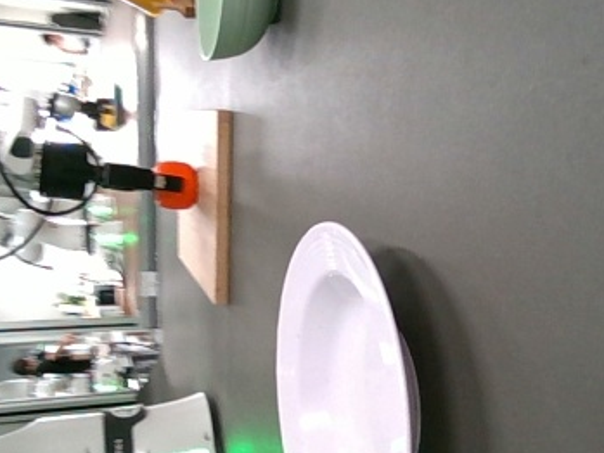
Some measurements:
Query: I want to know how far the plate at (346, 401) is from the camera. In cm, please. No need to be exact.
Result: 43 centimetres
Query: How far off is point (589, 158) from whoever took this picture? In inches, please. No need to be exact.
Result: 9 inches
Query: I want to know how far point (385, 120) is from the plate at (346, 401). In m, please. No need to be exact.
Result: 0.18 metres
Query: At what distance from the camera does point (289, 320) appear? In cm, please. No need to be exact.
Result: 48 centimetres
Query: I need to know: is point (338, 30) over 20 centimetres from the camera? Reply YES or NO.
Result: YES
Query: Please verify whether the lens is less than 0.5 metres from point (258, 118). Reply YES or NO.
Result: NO
